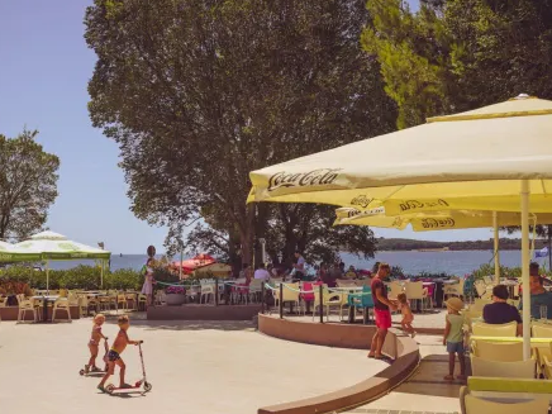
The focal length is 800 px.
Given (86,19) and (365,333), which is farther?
(86,19)

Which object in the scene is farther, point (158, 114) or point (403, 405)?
point (158, 114)

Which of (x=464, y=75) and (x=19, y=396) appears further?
(x=464, y=75)

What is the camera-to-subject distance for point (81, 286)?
31.1 m

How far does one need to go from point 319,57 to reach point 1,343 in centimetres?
1682

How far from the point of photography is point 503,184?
28.0ft

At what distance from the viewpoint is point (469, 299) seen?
22.9m

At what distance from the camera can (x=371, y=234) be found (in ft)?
127

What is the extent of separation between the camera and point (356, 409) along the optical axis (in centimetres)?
916

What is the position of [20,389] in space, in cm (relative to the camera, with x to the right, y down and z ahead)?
(-362, 259, 1126)

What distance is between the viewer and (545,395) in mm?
5801

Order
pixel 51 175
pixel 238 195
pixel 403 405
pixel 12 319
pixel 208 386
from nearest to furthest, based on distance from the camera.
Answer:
pixel 403 405 → pixel 208 386 → pixel 12 319 → pixel 238 195 → pixel 51 175

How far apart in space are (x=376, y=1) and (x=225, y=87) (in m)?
7.22

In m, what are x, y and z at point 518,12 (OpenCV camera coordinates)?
(5.53, -4.45, 18.70)

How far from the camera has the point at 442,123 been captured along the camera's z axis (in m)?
7.02

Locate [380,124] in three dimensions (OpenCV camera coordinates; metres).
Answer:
(3.95, -3.12, 30.73)

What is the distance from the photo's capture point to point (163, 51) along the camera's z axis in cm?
2930

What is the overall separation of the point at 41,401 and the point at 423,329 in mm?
9457

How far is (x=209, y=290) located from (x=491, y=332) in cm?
1694

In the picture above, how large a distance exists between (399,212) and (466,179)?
18.1 ft

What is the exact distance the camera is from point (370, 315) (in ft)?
64.3

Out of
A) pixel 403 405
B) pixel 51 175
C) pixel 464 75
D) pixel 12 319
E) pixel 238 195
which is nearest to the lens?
pixel 403 405

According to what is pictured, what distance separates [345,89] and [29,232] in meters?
41.2
